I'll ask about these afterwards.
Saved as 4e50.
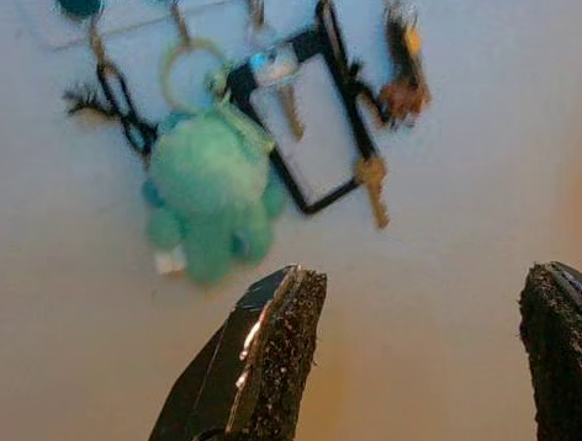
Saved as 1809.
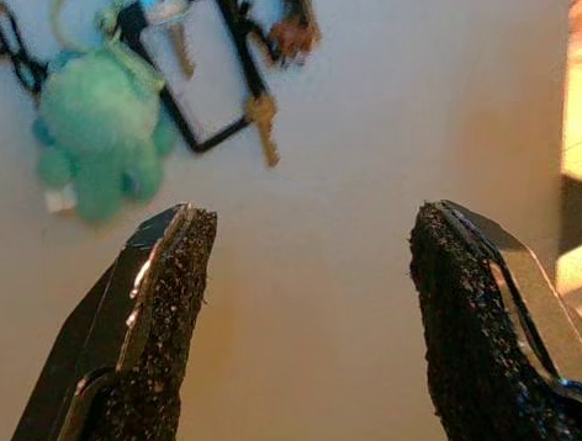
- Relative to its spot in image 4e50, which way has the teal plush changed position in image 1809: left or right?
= left
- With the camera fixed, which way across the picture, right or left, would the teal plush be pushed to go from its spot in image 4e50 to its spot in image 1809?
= left
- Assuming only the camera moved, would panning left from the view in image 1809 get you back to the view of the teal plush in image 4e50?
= yes
